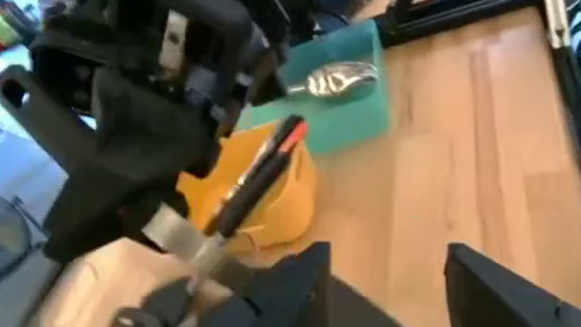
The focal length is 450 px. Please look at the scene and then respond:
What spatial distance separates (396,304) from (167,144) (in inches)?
11.04

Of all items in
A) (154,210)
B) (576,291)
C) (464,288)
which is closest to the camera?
(464,288)

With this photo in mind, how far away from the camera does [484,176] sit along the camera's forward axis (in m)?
0.460

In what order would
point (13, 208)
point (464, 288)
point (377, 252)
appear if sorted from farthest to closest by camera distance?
point (13, 208)
point (377, 252)
point (464, 288)

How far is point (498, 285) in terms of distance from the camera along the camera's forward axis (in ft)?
0.249

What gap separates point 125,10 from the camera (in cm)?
22.4

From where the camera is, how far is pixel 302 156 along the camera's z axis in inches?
20.94

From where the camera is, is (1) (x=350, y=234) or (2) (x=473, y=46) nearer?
(1) (x=350, y=234)

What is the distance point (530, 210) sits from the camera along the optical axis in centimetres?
40.8

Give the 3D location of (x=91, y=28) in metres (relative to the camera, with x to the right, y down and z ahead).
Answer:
(-0.101, -0.069, 0.248)

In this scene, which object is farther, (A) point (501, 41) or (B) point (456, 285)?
(A) point (501, 41)

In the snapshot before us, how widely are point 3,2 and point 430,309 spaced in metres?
2.819

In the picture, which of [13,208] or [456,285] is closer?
[456,285]

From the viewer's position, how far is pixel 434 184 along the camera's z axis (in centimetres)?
48.6

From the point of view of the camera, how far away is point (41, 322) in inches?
26.65

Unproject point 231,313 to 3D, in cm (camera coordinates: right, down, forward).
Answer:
(-0.9, 2.3, 6.9)

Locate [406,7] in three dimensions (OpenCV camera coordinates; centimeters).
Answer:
(17.0, -22.6, 64.8)

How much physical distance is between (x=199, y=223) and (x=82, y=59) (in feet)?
1.331

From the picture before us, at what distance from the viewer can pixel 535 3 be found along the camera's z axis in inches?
23.12

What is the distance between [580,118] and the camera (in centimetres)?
44.3

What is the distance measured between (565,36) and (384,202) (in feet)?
0.994

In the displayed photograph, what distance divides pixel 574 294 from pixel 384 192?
227mm

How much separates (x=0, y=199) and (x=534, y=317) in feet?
9.108
